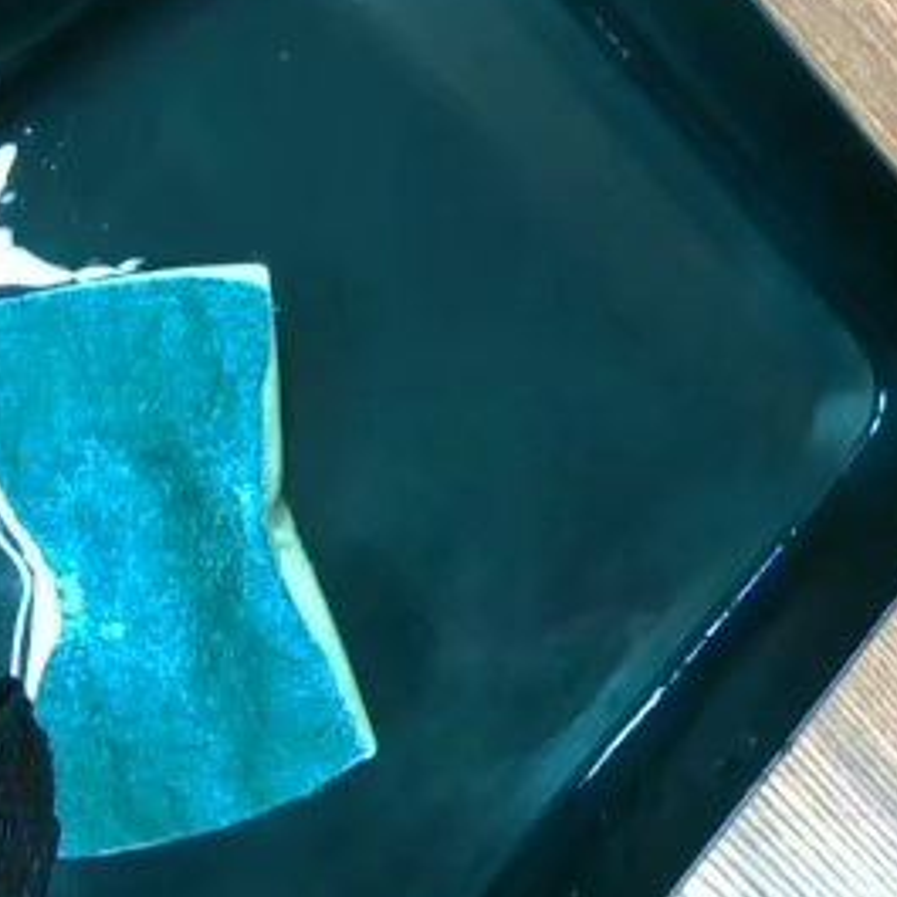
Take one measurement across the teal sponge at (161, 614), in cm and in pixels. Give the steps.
Actual size ~ 8.6 cm
Edges: (87, 287), (211, 832)
Size in the image = sqrt((211 - 87)**2 + (832 - 287)**2) = 559 px
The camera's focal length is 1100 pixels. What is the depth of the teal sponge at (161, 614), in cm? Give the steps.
Depth = focal length * actual size / size in the image = 1100 * 8.6 / 559 = 16.9 cm
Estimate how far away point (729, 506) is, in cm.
23.7
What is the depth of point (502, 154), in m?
0.227
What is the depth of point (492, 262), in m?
0.224
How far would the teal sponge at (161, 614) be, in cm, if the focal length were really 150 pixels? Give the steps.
Depth = focal length * actual size / size in the image = 150 * 8.6 / 559 = 2.3 cm
